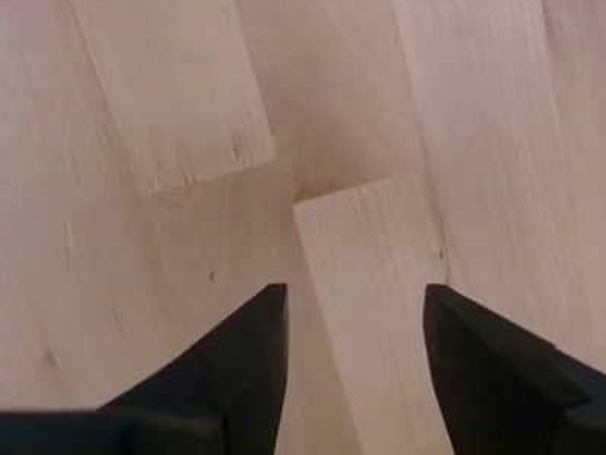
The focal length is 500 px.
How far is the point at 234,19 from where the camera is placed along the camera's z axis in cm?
15.3

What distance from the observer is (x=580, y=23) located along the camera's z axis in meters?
0.156

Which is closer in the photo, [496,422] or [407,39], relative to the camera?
[496,422]

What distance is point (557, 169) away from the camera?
0.542 ft

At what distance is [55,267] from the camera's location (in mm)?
167

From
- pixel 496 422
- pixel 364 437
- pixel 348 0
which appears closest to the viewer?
pixel 496 422

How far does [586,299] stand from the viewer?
0.175 m

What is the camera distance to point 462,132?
0.162m

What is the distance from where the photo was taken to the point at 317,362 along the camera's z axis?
0.177 metres

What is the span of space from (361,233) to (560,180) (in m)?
0.070

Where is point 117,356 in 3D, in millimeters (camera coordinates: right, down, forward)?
(-65, 45, 174)

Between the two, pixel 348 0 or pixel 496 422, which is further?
pixel 348 0

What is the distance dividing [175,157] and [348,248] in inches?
2.53

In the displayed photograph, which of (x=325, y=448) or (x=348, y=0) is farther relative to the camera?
(x=325, y=448)

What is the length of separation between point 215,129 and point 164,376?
0.348 feet

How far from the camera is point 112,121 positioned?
0.158 meters

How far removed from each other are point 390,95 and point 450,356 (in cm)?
9.5

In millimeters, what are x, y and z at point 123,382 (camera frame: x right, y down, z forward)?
(-63, 54, 176)

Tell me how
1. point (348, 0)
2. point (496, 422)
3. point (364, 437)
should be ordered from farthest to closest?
point (364, 437)
point (348, 0)
point (496, 422)

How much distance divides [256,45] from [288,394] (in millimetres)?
119

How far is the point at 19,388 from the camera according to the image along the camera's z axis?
0.574 ft

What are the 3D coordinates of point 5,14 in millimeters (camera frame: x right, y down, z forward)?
(-89, -64, 150)
